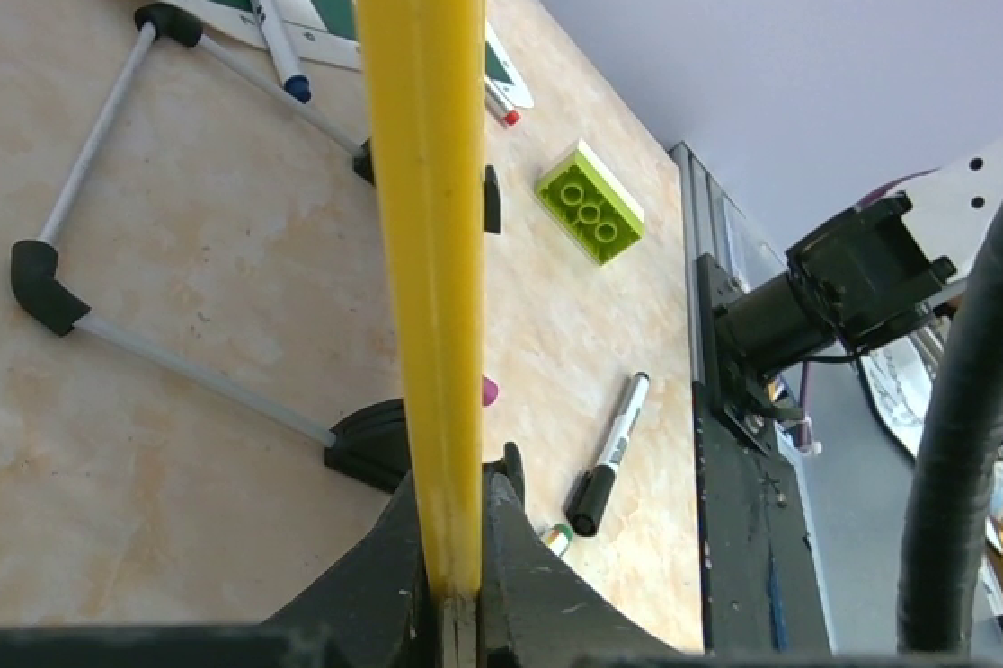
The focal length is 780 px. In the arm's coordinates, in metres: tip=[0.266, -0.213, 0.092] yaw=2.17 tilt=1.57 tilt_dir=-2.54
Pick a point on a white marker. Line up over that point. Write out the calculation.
White marker: at (504, 110)
Spot straight below the gripper: (243, 629)
Gap right in the picture ~ 0.106 m
Gap up in the picture ~ 0.365 m
Picture right, in the arm's axes = (cos(yaw), sin(yaw)) = (cos(2.17), sin(2.17)) = (-0.564, 0.826)
Picture up, in the arm's axes = (-sin(yaw), cos(yaw)) = (-0.826, -0.564)
Move = gap right * picture right + gap up * picture up = 0.106 * (-0.564, 0.826) + 0.365 * (-0.826, -0.564) = (-0.361, -0.118) m
Goal = tip + move = (0.266, -0.213) + (-0.361, -0.118) = (-0.095, -0.331) m
Length of the move = sqrt((-0.361)**2 + (-0.118)**2) = 0.380 m
Lined up before the move (within 0.02 m)? 0.380 >= 0.02, so no
